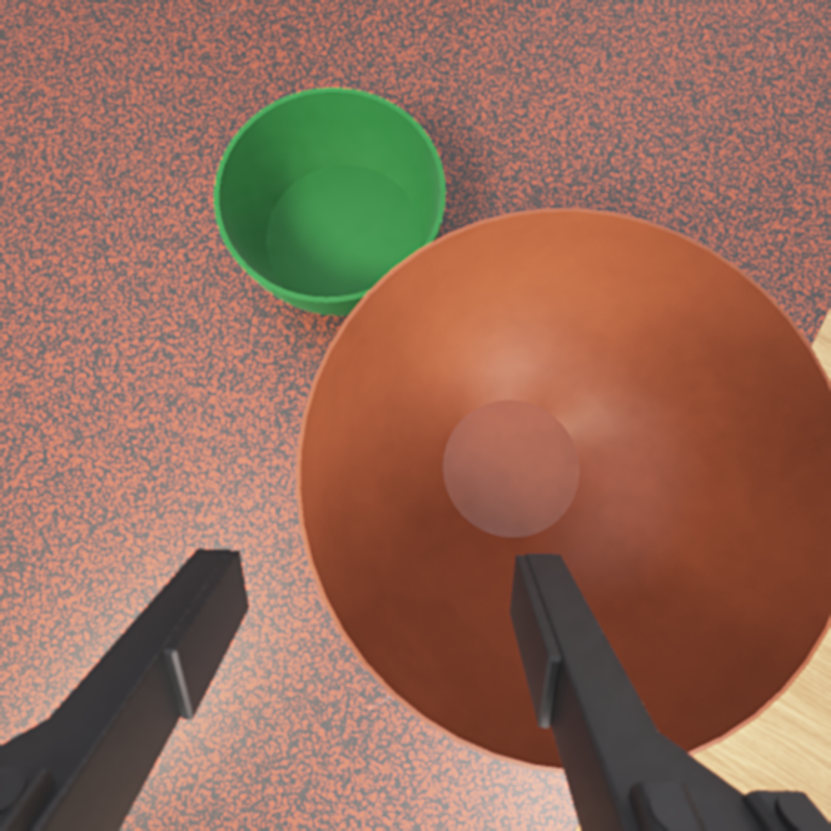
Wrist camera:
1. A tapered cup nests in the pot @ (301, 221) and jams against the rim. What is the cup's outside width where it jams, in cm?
13.1
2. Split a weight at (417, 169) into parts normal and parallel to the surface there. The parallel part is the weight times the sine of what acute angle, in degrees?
77
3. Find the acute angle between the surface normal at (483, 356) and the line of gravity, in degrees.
45
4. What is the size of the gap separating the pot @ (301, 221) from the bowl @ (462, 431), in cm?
2.9
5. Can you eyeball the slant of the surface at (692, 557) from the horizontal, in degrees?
62
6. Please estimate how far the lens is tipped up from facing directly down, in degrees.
7
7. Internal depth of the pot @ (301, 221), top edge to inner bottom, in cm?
4.8
